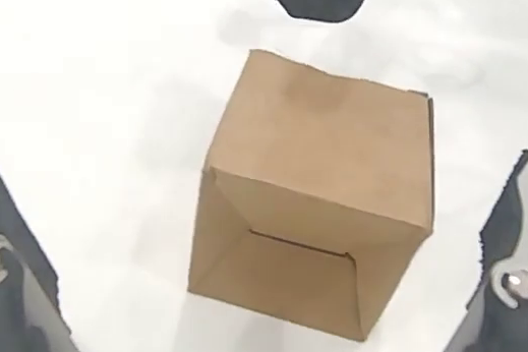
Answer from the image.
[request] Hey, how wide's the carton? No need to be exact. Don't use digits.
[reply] eight centimetres
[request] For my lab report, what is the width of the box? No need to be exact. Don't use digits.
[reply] eight centimetres
